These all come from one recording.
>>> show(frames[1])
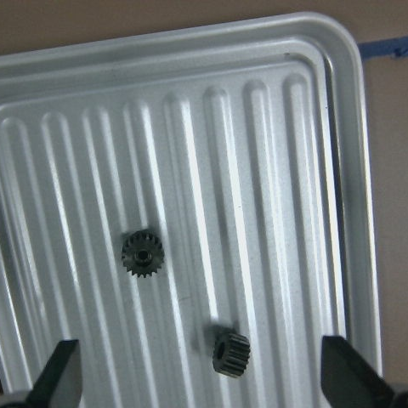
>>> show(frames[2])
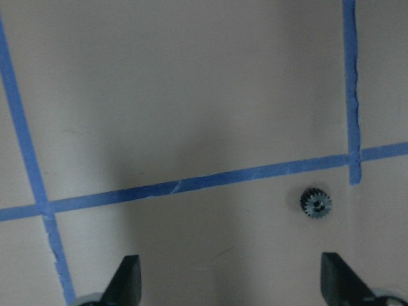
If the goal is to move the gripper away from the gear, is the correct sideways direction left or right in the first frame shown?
Right
